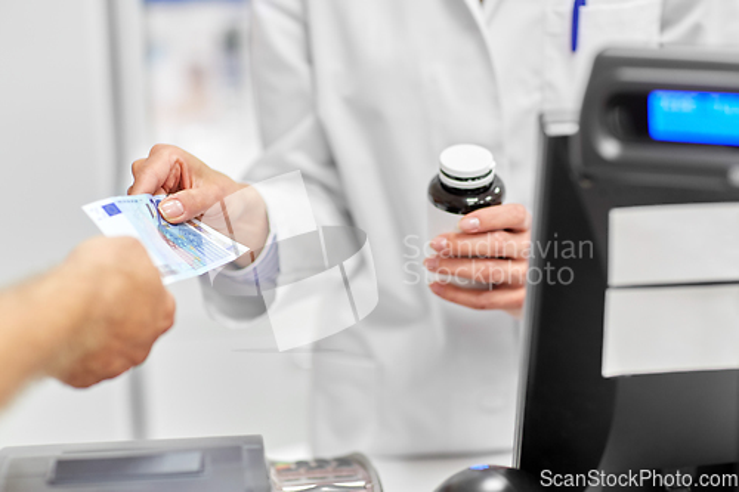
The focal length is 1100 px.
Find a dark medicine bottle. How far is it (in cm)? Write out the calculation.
Pixel: (461, 186)
Edges: (429, 240), (487, 149)
Apparent size = sqrt((487 - 429)^2 + (240 - 149)^2) = 108 px
Real size ≈ 8.4 cm
Distance from the camera = focal length * real size / apparent size = 1100 * 8.4 / 108 = 85.6 cm
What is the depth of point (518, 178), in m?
1.138
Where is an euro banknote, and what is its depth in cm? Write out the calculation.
Pixel: (164, 237)
Edges: (84, 206), (229, 262)
Apparent size = sqrt((229 - 84)^2 + (262 - 206)^2) = 155 px
Real size ≈ 11.1 cm
Distance from the camera = focal length * real size / apparent size = 1100 * 11.1 / 155 = 78.8 cm
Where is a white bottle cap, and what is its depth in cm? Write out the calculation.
Pixel: (466, 167)
Edges: (439, 166), (494, 167)
Apparent size = sqrt((494 - 439)^2 + (167 - 166)^2) = 55 px
Real size ≈ 4.3 cm
Distance from the camera = focal length * real size / apparent size = 1100 * 4.3 / 55 = 86.0 cm
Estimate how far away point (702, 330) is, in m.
0.698
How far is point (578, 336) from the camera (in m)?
0.700
